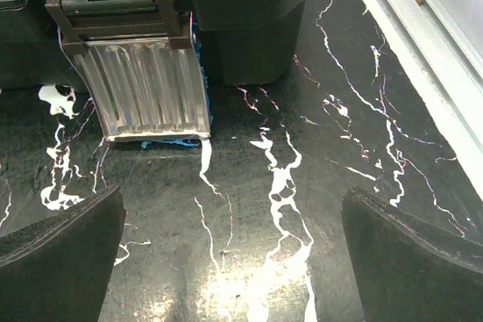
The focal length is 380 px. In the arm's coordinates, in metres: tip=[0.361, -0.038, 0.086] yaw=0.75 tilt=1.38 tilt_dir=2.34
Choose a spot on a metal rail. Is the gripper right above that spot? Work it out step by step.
Metal rail: pixel (460, 124)
Where the gripper would land: (240, 242)
Gap right in the image: about 0.147 m
Gap up in the image: about 0.077 m
Image right, in the arm's axes = (cos(yaw), sin(yaw)) = (cos(0.75), sin(0.75)) = (0.732, 0.682)
Image up, in the arm's axes = (-sin(yaw), cos(yaw)) = (-0.682, 0.732)
Move = gap right * image right + gap up * image up = 0.147 * (0.732, 0.682) + 0.077 * (-0.682, 0.732) = (0.055, 0.157) m
Target = tip + move = (0.361, -0.038) + (0.055, 0.157) = (0.416, 0.119) m
Length of the move = sqrt(0.055^2 + 0.157^2) = 0.166 m
Lined up (within 0.02 m)? 0.166 >= 0.02, so no
